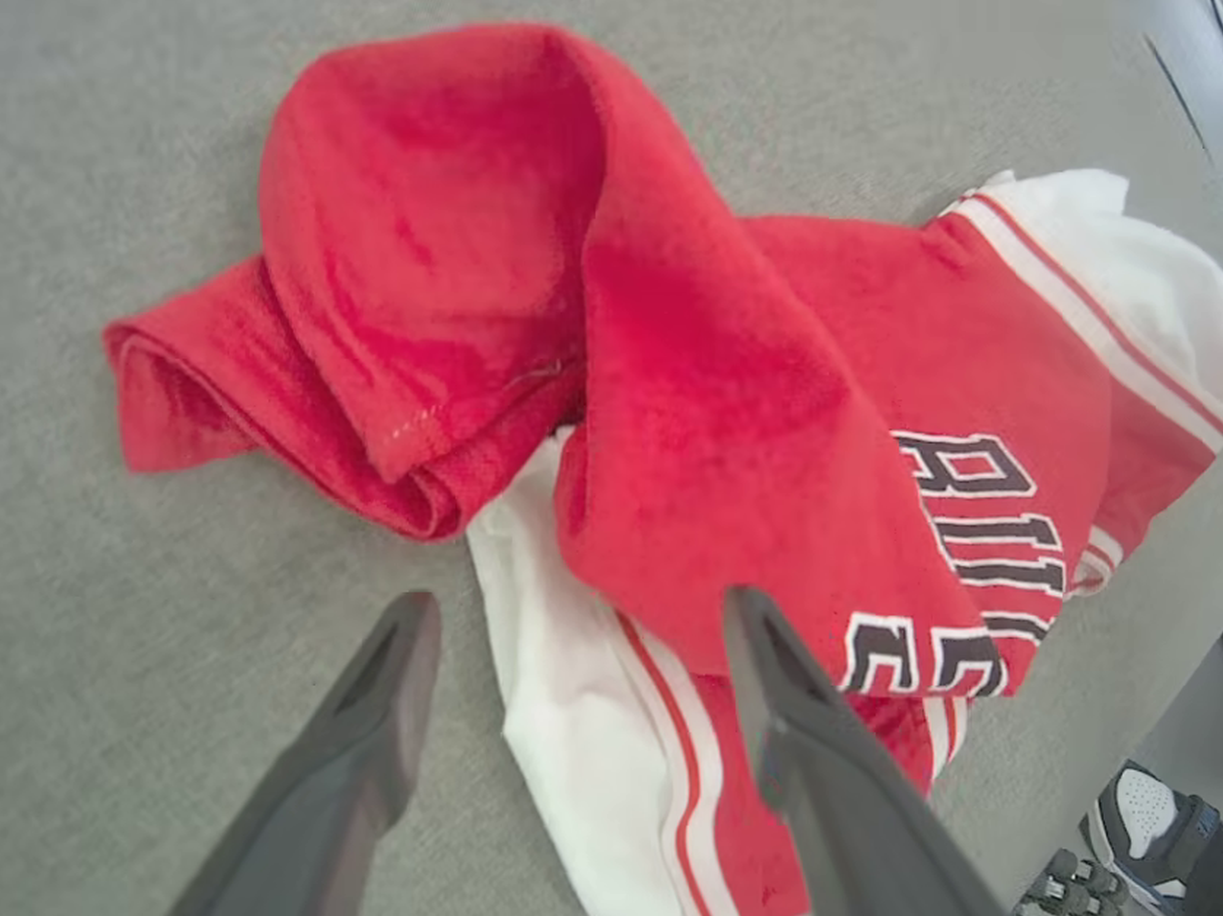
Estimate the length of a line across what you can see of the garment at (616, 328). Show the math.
True size ≈ 23.0 cm
Edges: (321, 59), (1013, 691)
Apparent size = √((1013 - 321)² + (691 - 59)²) = 937 px
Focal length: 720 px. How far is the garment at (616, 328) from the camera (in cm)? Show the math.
Depth = focal length · true size / apparent size = 720 · 23.0 / 937 = 17.7 cm
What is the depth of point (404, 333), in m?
0.159
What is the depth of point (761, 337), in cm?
14.7
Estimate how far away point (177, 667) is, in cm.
16.4
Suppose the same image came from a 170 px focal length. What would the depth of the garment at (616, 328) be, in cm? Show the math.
Depth = focal length · true size / apparent size = 170 · 23.0 / 937 = 4.2 cm
